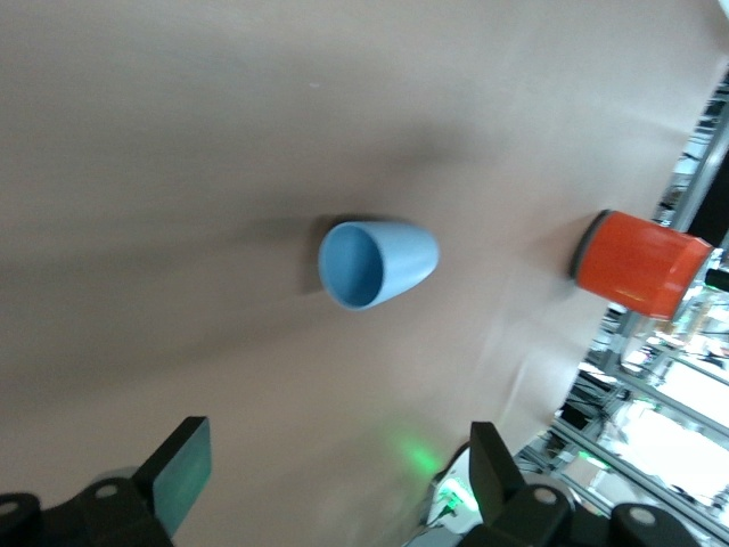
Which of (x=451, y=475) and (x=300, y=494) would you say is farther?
(x=451, y=475)

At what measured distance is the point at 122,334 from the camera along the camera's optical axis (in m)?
0.307

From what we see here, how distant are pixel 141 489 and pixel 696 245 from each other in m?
0.959

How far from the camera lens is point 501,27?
44.9 centimetres

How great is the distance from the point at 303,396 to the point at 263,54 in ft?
1.094

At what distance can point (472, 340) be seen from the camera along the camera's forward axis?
0.732 metres

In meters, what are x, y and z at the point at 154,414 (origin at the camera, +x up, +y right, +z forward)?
(-0.109, -0.172, 0.354)

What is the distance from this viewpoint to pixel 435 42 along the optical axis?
394 mm

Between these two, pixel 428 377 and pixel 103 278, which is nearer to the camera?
pixel 103 278

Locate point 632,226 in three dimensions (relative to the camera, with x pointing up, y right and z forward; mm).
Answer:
(103, 523, 866)

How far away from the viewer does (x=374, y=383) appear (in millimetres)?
572

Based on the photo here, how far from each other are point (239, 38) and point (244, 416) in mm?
326

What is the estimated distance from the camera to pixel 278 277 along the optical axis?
0.384m

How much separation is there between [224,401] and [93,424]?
0.352ft

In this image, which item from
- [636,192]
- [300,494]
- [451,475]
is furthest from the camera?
[636,192]

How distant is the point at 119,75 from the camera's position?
24.2cm

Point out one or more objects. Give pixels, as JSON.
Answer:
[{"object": "cup", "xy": [376, 263]}]

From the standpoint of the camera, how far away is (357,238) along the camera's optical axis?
41.2 cm
